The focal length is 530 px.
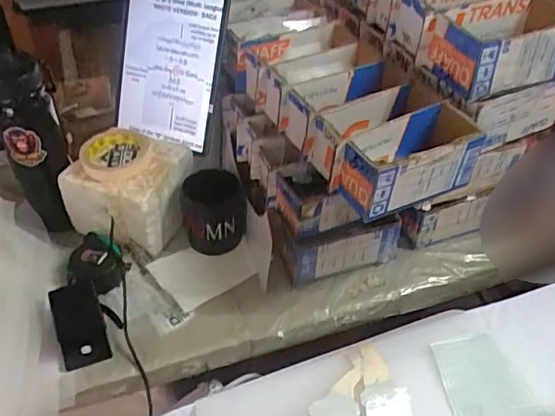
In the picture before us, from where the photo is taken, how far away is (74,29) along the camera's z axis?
1.56 metres

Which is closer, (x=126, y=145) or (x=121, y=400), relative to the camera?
(x=121, y=400)

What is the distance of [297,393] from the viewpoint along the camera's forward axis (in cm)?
46.4

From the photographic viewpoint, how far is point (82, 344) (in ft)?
2.08

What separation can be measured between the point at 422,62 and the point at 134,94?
17.57 inches

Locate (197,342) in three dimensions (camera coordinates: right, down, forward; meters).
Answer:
(-0.099, 0.167, 0.661)

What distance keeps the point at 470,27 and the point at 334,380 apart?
46.7 cm

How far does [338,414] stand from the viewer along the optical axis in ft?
1.45

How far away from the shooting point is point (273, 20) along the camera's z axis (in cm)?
77.1

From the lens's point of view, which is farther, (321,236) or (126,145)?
(126,145)

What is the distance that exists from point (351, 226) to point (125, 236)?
31.1 centimetres

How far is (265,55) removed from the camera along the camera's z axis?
0.74 m

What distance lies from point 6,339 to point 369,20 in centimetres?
64.8

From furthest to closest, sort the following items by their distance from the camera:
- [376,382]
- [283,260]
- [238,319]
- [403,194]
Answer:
[283,260]
[238,319]
[403,194]
[376,382]

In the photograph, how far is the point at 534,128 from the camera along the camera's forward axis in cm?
72.4

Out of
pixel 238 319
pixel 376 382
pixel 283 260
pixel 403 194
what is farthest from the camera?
pixel 283 260

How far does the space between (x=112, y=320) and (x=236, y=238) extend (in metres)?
0.20

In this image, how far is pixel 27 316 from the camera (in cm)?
63.7

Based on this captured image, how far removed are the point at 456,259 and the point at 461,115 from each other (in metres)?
0.24

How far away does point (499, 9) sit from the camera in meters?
0.67

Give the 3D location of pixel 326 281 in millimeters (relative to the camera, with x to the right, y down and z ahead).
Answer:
(67, 101, 735)

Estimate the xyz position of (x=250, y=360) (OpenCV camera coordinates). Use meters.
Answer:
(-0.035, 0.196, 0.687)

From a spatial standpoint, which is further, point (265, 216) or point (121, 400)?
point (265, 216)
